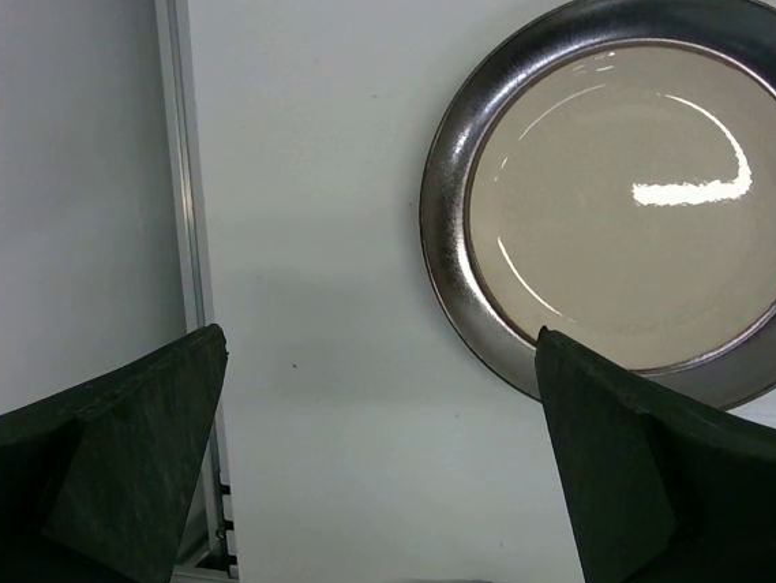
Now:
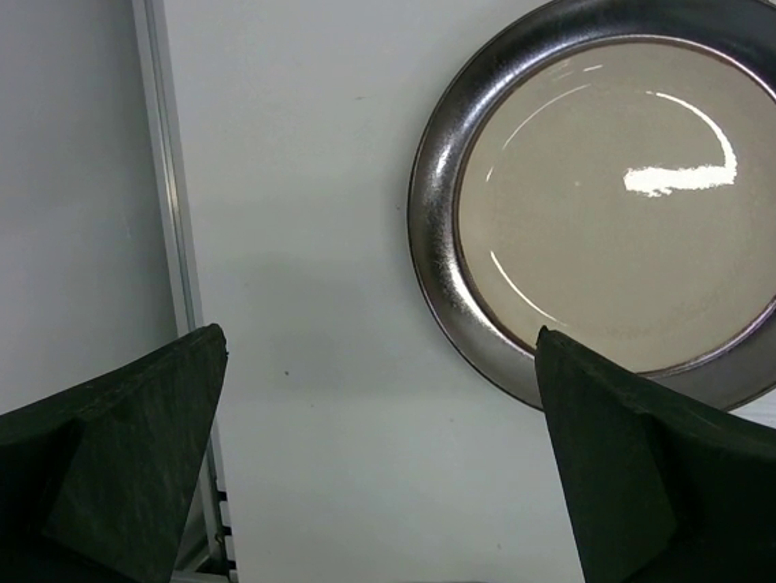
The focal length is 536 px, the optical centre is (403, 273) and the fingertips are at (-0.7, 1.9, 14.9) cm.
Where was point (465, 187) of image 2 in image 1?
[477, 182]
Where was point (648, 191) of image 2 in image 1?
[656, 192]
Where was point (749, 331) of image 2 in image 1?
[753, 329]
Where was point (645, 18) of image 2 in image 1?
[655, 21]
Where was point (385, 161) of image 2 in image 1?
[398, 158]
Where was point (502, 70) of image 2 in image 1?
[515, 70]
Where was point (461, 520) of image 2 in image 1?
[464, 517]
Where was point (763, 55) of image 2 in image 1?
[769, 59]
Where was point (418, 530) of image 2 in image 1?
[420, 527]
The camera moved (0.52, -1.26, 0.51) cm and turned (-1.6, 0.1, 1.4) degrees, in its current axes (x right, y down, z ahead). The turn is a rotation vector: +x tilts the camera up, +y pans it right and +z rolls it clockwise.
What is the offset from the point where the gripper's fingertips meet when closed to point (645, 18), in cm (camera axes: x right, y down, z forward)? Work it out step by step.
Same point in image 1: (655, 21)
Lens distortion: small
With the camera's turn undone = (655, 21) rotated by (1.6, -0.1, -1.4) degrees = (651, -3)
Disparity in y = -3 − 18 = -21 px
Pixels from centre = -3 − 273 = -276 px
Depth = (focal length × move down − pixels from centre × move ahead) / disparity = (536 × (-1.26) − (-276) × 0.51) / (-21) = (-675.36 − (-140.76)) / (-21) = -534.6 / (-21) = 25.5 cm
Right of the camera ≈ 11.6 cm
Down from the camera ≈ -12.2 cm
Offset = (right, down, depth) − fingertips = (11.6, -12.2, 25.5) − (-0.7, 1.9, 14.9) = (12.3, -14.1, 10.6) cm
Is that point where the fingertips would close? no
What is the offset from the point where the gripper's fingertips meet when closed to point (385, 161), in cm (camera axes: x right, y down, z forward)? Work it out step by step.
Same point in image 1: (398, 158)
Lens distortion: small
With the camera's turn undone = (398, 158) rotated by (1.6, -0.1, -1.4) degrees = (394, 142)
Disparity in y = 142 − 161 = -19 px
Pixels from centre = 142 − 273 = -131 px
Depth = (focal length × move down − pixels from centre × move ahead) / disparity = (536 × (-1.26) − (-131) × 0.51) / (-19) = (-675.36 − (-66.81)) / (-19) = -608.55 / (-19) = 32.0 cm
Right of the camera = (x − centre x) × depth / focal length = (385 − 403) × 32.0 / 536 = -1.1 cm
Down from the camera = (y − centre y) × depth / focal length = (161 − 273) × 32.0 / 536 = -6.7 cm
Offset = (right, down, depth) − fingertips = (-1.1, -6.7, 32.0) − (-0.7, 1.9, 14.9) = (-0.4, -8.6, 17.1) cm
Is that point where the fingertips would close? no
